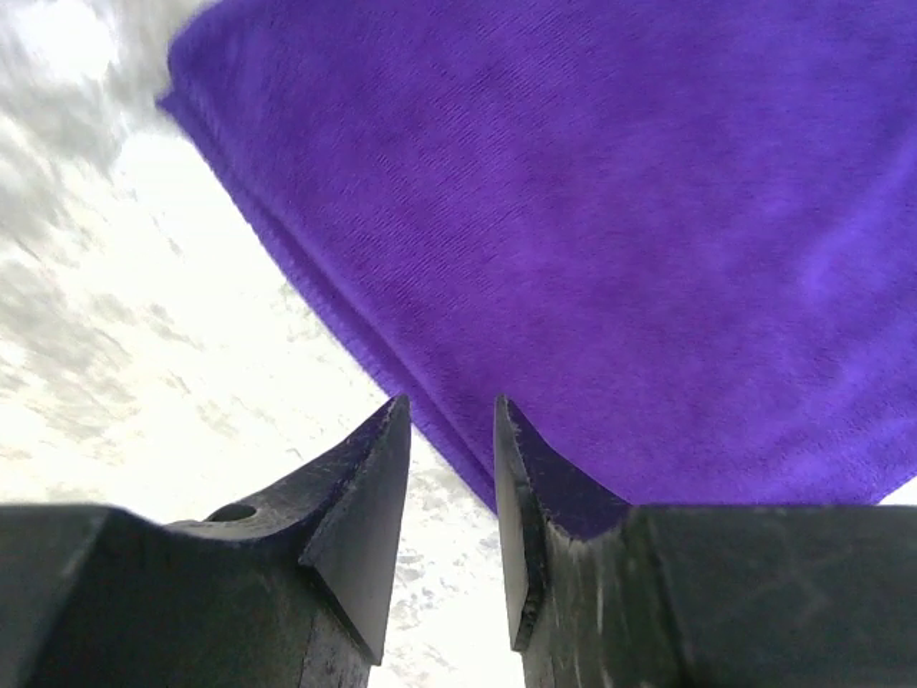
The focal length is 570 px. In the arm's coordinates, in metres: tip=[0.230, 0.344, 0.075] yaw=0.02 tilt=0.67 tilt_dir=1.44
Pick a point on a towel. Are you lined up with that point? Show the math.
Towel: pixel (622, 215)
Where the gripper would land, going straight down: (440, 363)
Gap right in the image ~ 0.064 m
Gap up in the image ~ 0.050 m
Image right, in the arm's axes = (cos(yaw), sin(yaw)) = (cos(0.02), sin(0.02)) = (1.000, 0.020)
Image up, in the arm's axes = (-sin(yaw), cos(yaw)) = (-0.020, 1.000)
Move = gap right * image right + gap up * image up = 0.064 * (1.000, 0.020) + 0.050 * (-0.020, 1.000) = (0.063, 0.051) m
New position = tip + move = (0.230, 0.344) + (0.063, 0.051) = (0.293, 0.395) m
Length of the move = sqrt(0.063**2 + 0.051**2) = 0.081 m
Lined up (within 0.02 m)? 0.081 >= 0.02, so no
